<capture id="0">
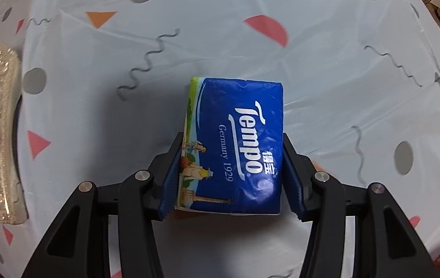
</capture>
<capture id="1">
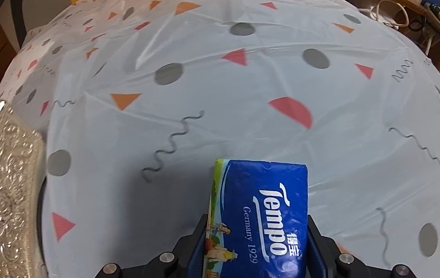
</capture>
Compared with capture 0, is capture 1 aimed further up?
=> Yes
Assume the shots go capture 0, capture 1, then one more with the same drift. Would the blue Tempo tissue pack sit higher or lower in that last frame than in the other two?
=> Lower
